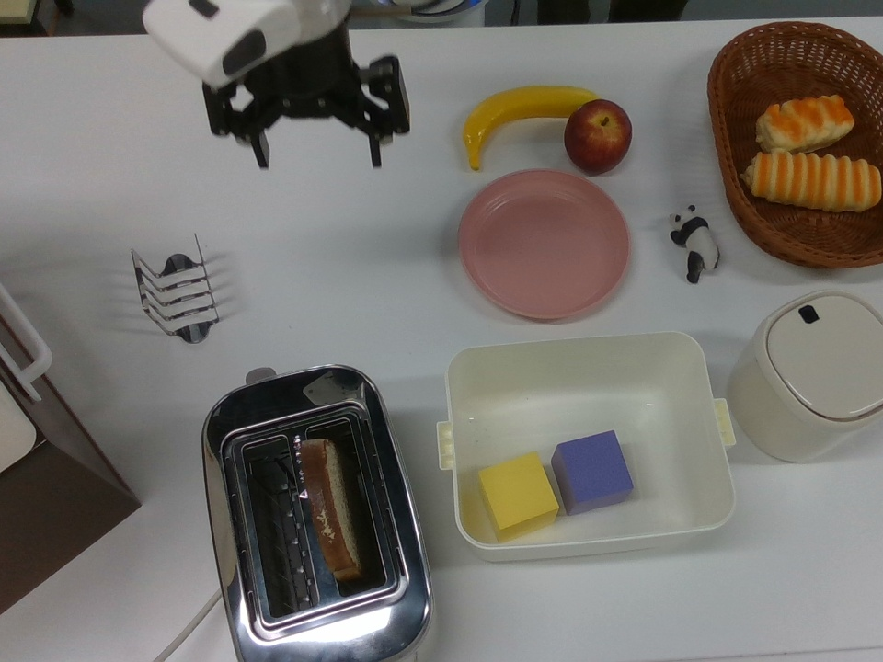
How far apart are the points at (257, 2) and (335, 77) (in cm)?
9.6
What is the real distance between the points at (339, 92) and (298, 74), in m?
0.057
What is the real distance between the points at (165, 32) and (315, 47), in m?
0.093
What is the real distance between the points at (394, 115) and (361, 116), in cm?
2.5
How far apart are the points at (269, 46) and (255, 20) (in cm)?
2.3
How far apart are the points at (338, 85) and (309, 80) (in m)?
0.043
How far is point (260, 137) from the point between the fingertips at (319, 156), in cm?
5.2
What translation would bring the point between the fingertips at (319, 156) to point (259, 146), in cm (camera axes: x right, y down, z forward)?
-4.1, -0.2, -3.1
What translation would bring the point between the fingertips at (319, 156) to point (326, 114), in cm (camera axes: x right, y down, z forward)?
1.8, -1.9, -6.2
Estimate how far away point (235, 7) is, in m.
0.483
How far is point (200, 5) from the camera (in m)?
0.487
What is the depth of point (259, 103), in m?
0.629
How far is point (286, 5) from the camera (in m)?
0.488
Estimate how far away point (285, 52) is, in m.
0.534
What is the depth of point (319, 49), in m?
0.541
